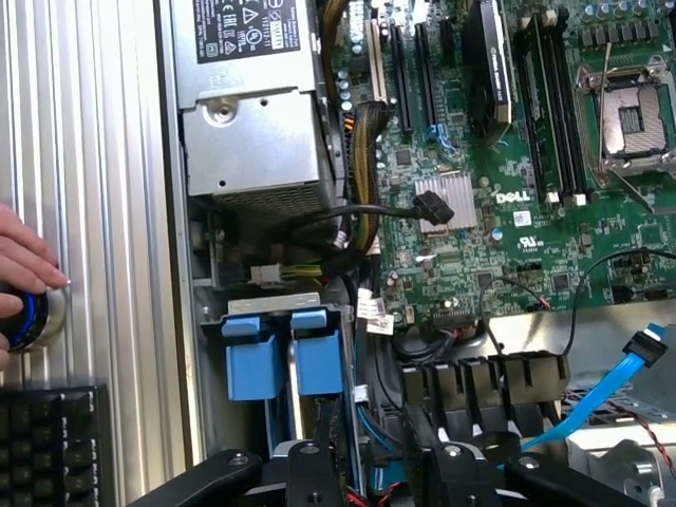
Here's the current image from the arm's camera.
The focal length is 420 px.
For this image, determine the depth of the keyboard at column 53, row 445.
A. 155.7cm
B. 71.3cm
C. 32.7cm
C
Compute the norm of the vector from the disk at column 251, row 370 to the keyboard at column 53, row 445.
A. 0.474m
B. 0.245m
B
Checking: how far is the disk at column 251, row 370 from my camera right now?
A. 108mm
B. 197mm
B
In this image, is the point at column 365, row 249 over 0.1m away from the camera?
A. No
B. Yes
B
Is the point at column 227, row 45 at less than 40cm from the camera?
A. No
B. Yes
B
